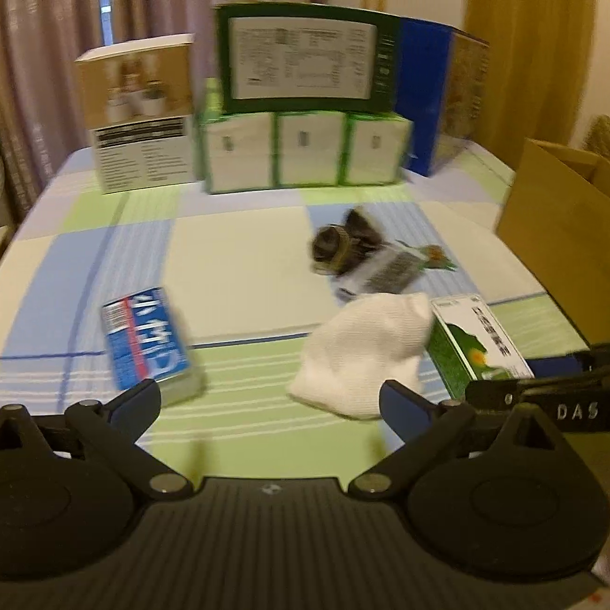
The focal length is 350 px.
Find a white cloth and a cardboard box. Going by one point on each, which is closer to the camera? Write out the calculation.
White cloth: at (375, 341), depth ≈ 21.2 cm
Cardboard box: at (443, 64), depth ≈ 33.3 cm
Comparison: 21.2 < 33.3
Closer: white cloth
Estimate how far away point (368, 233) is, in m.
0.284
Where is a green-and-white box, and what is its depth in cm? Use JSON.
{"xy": [377, 138], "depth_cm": 37.7}
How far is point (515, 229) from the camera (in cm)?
32.4
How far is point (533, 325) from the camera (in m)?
0.265
